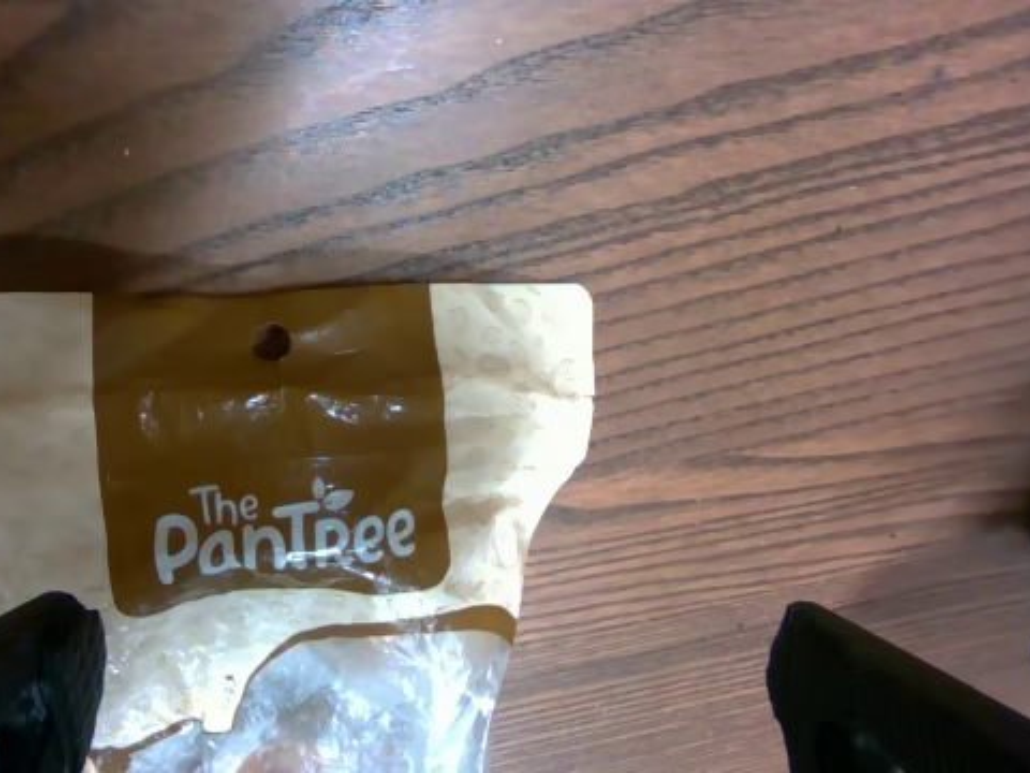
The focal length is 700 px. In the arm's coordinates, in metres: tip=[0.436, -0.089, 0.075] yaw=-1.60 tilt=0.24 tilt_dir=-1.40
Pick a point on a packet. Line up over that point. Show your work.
Packet: pixel (265, 469)
Spot straight below the gripper: (359, 450)
Offset right in the image ≈ -0.019 m
Offset up in the image ≈ -0.002 m
Image right, in the arm's axes = (cos(yaw), sin(yaw)) = (cos(-1.60), sin(-1.60)) = (-0.029, -1.000)
Image up, in the arm's axes = (-sin(yaw), cos(yaw)) = (1.000, -0.029)
Move = offset right × image right + offset up × image up = -0.019 × (-0.029, -1.000) + (-0.002) × (1.000, -0.029) = (-0.001, 0.019) m
Goal = tip + move = (0.436, -0.089) + (-0.001, 0.019) = (0.435, -0.070) m
Distance to move = √((-0.001)² + 0.019²) = 0.019 m
Lined up already (within 0.02 m)? 0.019 < 0.02, so yes
